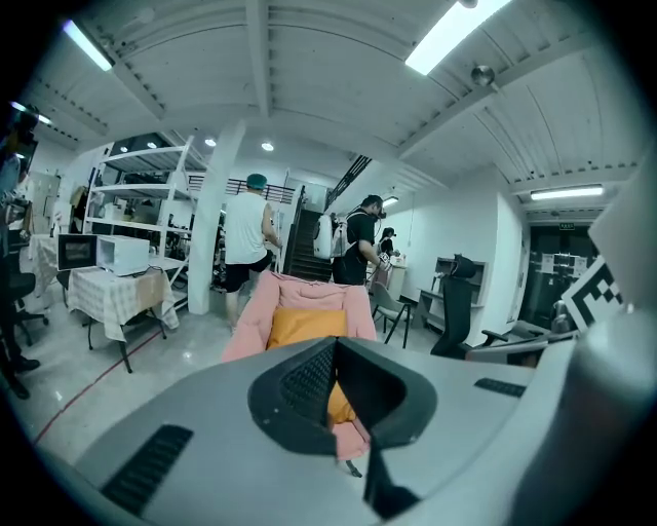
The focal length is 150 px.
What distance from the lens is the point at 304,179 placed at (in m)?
6.153

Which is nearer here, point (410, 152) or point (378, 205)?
point (378, 205)

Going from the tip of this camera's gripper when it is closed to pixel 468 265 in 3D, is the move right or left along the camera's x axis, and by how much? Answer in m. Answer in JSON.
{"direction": "right", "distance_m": 1.053}

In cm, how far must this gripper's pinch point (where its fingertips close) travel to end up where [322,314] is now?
67.8

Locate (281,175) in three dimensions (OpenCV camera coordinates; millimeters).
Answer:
(-2142, -3769, 5989)

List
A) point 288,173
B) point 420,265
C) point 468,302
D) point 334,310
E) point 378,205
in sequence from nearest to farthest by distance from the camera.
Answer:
point 334,310 → point 468,302 → point 378,205 → point 420,265 → point 288,173

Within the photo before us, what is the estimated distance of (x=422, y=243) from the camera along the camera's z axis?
287.1 cm

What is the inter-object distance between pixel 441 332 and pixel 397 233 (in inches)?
95.91

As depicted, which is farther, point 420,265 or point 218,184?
point 420,265

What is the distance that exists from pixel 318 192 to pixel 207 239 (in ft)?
18.832

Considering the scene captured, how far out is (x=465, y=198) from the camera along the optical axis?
6.461 feet

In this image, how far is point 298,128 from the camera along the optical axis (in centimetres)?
172.6

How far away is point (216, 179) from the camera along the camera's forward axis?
145.3 cm

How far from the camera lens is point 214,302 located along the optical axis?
5.760 ft

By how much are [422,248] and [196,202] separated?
3.755 metres

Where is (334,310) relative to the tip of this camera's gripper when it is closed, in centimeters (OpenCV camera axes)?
(0.6, 20.6, 69.9)

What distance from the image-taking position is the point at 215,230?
5.450ft

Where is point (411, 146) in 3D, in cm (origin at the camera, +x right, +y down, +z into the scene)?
(107.4, -157.0, 166.6)

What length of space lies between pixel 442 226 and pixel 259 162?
22.925 ft

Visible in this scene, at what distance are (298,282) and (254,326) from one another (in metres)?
0.342

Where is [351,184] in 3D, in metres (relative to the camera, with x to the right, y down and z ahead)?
(0.538, -2.099, 3.880)

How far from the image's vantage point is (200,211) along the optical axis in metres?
1.446

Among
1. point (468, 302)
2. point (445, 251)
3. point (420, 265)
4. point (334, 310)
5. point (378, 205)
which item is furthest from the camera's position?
point (420, 265)

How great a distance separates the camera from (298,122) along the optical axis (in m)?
1.671

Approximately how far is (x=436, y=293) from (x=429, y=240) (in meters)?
1.097

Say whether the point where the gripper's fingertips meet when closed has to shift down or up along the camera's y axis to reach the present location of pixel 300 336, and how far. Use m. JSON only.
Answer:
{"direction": "down", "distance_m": 0.264}

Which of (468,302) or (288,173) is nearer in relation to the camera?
(468,302)
